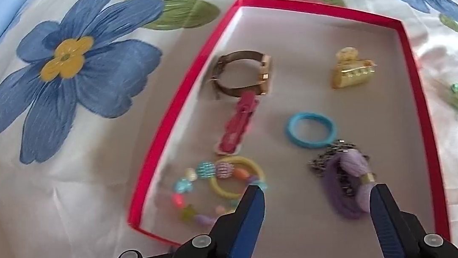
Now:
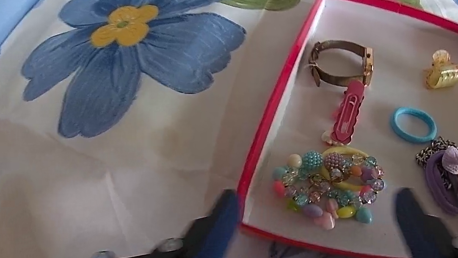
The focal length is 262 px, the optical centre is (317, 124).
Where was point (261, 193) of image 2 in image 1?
[163, 204]
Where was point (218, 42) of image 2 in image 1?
[137, 67]
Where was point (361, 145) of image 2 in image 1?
[250, 154]
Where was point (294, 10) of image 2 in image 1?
[210, 25]
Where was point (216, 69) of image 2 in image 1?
[135, 92]
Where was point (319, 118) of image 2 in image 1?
[216, 130]
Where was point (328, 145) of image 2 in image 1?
[218, 156]
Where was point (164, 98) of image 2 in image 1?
[93, 124]
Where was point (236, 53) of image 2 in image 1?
[152, 75]
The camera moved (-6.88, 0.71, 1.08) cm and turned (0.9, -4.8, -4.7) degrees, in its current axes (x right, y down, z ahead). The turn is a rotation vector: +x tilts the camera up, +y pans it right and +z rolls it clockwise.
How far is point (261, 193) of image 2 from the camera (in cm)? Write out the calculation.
Same point in image 1: (163, 204)
Lens distortion: too large to triangulate
Depth by eye ≈ 15.4 cm
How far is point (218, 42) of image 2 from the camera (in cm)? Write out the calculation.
Same point in image 1: (137, 67)
Lens distortion: too large to triangulate
Depth by eye ≈ 22.8 cm
